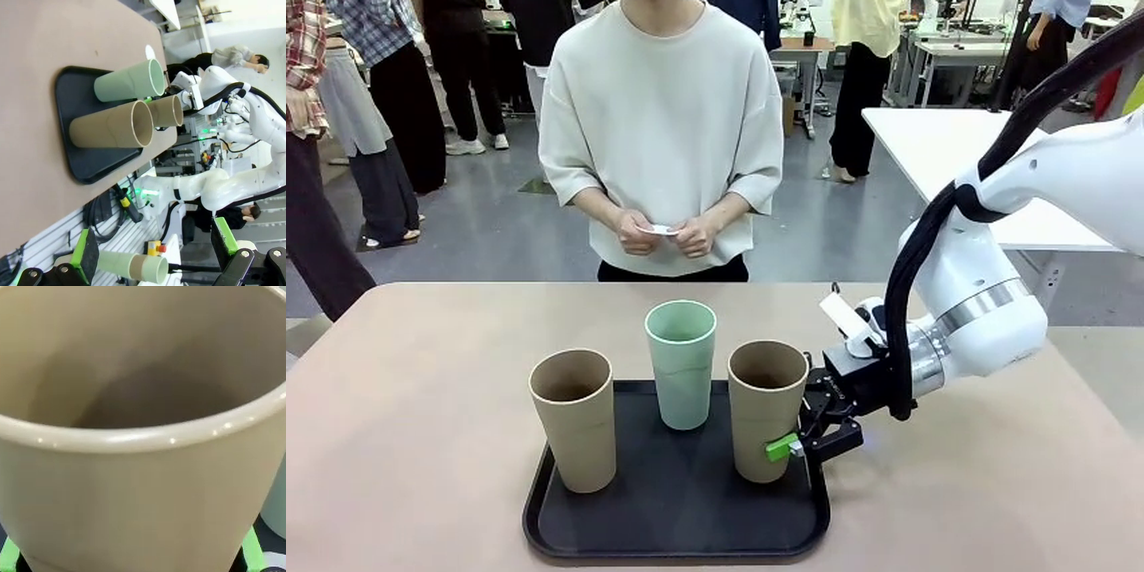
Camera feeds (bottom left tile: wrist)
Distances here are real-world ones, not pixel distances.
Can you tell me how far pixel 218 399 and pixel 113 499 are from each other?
2.64 inches

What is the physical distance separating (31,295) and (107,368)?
3.6cm

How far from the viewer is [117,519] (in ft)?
0.213

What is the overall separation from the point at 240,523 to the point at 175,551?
16mm

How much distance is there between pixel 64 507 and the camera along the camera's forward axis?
0.211 ft

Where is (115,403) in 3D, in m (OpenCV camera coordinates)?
(-0.010, -0.009, 0.136)

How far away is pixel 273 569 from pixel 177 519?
0.054m

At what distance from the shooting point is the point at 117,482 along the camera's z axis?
0.192 ft

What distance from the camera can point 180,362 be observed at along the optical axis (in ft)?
0.404

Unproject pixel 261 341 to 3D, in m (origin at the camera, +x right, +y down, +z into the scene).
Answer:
(0.031, -0.022, 0.097)

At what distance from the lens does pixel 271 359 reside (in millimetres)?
93

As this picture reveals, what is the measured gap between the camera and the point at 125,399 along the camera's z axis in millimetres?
136

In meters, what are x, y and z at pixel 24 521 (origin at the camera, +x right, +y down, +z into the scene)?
(-0.024, 0.019, 0.074)

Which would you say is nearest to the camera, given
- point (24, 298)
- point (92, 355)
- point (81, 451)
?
point (81, 451)

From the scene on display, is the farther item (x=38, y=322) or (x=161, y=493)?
(x=38, y=322)

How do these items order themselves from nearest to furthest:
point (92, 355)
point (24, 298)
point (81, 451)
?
point (81, 451) → point (24, 298) → point (92, 355)

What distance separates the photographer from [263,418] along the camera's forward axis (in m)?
0.058

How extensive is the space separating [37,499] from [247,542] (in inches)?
3.12

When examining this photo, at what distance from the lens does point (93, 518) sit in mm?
65

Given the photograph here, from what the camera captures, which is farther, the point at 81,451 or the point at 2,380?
the point at 2,380

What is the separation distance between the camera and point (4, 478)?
64mm

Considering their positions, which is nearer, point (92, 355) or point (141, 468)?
point (141, 468)
